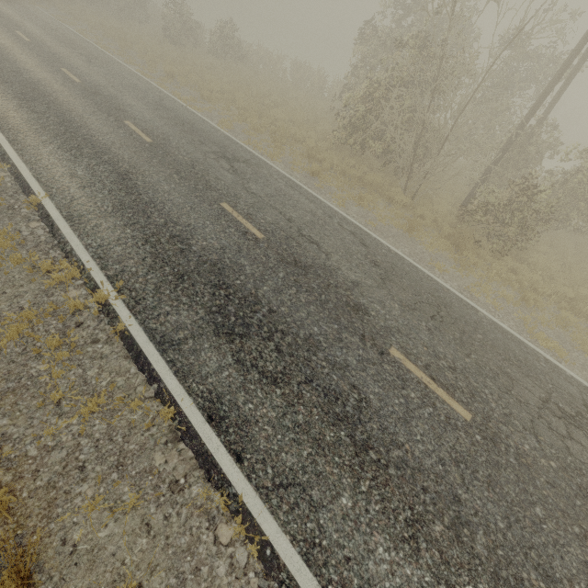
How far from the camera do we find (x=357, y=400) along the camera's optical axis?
494cm

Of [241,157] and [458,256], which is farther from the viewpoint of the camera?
[241,157]

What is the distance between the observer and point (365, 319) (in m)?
6.34

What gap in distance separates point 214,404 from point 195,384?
448 mm

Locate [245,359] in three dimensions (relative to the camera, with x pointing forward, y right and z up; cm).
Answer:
(501, -82, -112)

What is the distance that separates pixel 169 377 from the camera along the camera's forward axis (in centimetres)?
454

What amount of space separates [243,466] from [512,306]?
8.80 metres

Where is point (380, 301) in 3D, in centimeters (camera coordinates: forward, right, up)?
(690, 204, -18)

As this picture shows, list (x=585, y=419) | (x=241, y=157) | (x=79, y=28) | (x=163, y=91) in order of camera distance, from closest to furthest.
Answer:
1. (x=585, y=419)
2. (x=241, y=157)
3. (x=163, y=91)
4. (x=79, y=28)

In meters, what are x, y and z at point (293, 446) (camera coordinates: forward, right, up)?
(4.23, -0.01, -2.19)

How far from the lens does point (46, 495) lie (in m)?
3.39

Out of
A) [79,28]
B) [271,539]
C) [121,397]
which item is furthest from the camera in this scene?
[79,28]

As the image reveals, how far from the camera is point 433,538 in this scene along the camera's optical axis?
382 cm

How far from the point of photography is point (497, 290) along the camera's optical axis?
9.14 m

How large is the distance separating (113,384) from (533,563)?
6224 mm

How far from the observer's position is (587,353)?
311 inches

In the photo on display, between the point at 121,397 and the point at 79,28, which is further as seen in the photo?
the point at 79,28

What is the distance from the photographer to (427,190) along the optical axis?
11375 mm

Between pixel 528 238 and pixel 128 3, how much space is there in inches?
1368

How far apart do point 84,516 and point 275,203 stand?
795 centimetres

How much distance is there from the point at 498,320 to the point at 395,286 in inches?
117

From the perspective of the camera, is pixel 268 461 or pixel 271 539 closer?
pixel 271 539

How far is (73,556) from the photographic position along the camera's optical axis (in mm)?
3111
